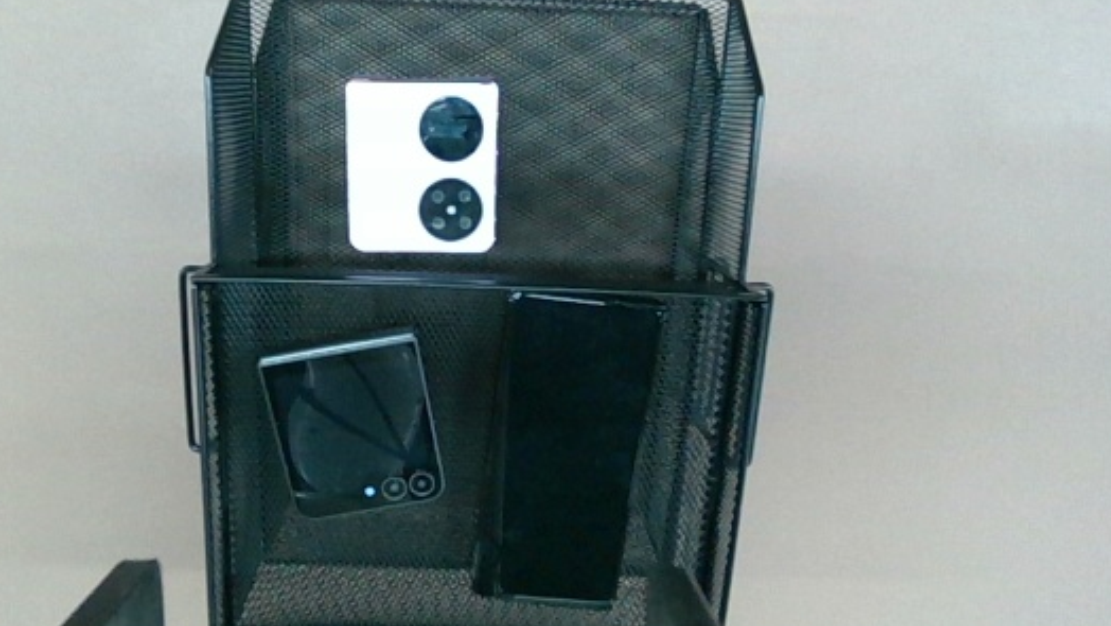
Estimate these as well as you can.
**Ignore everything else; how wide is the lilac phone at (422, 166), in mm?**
The lilac phone at (422, 166): about 74 millimeters.

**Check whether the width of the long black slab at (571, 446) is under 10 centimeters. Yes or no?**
Yes

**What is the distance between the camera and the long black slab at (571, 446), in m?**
Looks like 0.396 meters.

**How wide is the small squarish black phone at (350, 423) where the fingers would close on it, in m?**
The small squarish black phone at (350, 423): about 0.071 meters.

